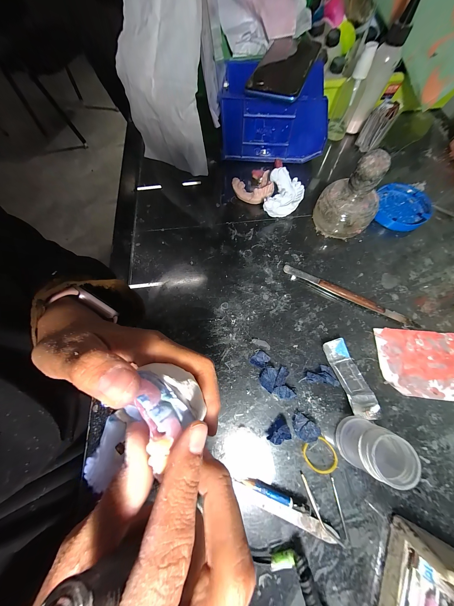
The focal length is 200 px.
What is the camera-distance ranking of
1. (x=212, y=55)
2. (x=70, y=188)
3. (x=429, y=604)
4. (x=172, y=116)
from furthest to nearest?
(x=70, y=188) > (x=212, y=55) > (x=172, y=116) > (x=429, y=604)

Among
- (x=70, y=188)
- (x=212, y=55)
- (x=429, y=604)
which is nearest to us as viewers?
(x=429, y=604)

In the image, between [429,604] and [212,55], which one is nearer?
[429,604]

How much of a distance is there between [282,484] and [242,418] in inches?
2.67

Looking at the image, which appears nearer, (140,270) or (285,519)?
(285,519)

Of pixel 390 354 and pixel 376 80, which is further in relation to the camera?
pixel 376 80

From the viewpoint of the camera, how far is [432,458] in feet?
0.646

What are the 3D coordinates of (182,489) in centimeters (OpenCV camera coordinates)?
(-1.7, 7.2, 7.5)

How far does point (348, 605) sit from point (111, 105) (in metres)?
2.584

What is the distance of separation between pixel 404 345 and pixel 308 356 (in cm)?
11.3

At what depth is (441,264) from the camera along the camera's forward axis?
0.887 feet

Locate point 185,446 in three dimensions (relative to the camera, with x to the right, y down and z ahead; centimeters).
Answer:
(-1.8, 6.1, 8.3)

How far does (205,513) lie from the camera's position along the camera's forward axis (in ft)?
0.261

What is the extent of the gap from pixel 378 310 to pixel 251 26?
47.9 cm

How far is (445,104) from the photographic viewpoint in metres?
0.378

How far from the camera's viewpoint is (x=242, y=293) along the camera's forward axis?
10.36 inches

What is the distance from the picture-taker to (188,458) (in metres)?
0.081

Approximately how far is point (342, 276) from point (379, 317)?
0.068 metres

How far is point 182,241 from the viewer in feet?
0.962

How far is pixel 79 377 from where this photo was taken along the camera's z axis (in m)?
0.084

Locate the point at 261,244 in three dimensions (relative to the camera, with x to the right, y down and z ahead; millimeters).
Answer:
(52, -87, 289)

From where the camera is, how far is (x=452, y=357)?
8.87 inches

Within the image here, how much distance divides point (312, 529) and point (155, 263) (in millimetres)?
337
